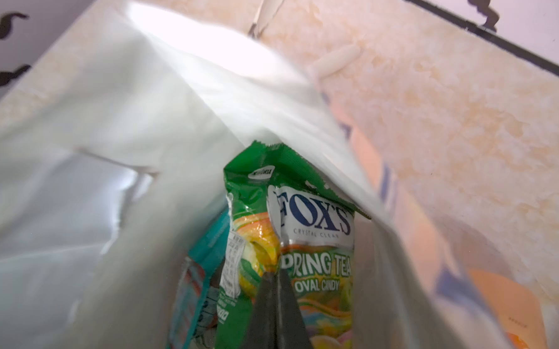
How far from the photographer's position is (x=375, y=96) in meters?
0.309

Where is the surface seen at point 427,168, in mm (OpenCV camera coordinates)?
(199, -9, 290)

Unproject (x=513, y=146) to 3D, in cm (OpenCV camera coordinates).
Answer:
(31.6, -3.6, 29.1)

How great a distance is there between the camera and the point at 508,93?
0.303 meters

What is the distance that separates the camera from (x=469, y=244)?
274mm

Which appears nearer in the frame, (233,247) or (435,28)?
(233,247)

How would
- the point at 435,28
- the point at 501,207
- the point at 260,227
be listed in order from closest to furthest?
the point at 260,227 → the point at 501,207 → the point at 435,28

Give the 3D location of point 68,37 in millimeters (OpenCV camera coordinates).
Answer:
(-367, -224, 344)

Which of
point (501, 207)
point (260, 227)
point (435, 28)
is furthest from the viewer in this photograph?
point (435, 28)

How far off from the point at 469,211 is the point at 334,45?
28.6 centimetres

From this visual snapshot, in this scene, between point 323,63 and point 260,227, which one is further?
point 323,63

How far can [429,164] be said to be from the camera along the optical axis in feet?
0.955

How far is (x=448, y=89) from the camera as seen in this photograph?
1.007 feet

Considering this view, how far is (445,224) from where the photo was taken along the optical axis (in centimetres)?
27.9

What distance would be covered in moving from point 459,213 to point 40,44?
2.450ft

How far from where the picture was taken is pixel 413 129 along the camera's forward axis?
0.299 m

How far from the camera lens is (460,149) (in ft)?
0.960

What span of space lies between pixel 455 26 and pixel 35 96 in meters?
0.681

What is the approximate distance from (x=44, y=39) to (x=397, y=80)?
63.8 centimetres

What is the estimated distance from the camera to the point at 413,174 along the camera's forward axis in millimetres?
290

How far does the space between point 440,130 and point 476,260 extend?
15.9cm

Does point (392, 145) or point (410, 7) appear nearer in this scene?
point (392, 145)

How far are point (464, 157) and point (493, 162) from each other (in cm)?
3.6
